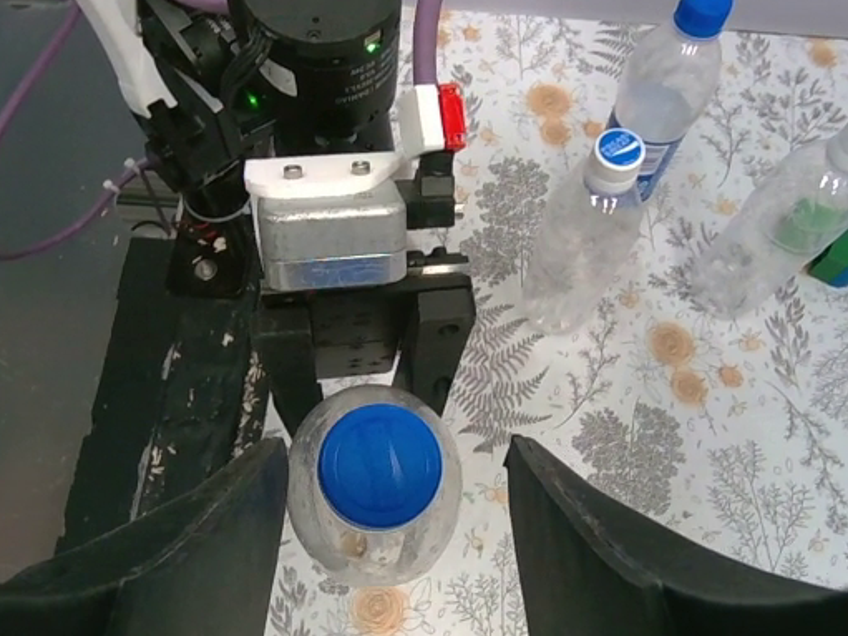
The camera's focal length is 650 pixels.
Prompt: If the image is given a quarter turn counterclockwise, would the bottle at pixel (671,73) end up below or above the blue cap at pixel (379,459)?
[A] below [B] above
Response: B

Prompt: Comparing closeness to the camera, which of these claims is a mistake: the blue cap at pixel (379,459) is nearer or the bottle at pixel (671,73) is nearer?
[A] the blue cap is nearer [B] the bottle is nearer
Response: B

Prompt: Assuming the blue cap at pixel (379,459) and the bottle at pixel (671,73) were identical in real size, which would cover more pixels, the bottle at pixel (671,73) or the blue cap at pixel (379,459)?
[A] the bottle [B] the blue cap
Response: B

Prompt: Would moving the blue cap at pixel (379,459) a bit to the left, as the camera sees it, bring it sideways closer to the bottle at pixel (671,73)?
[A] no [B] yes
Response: A

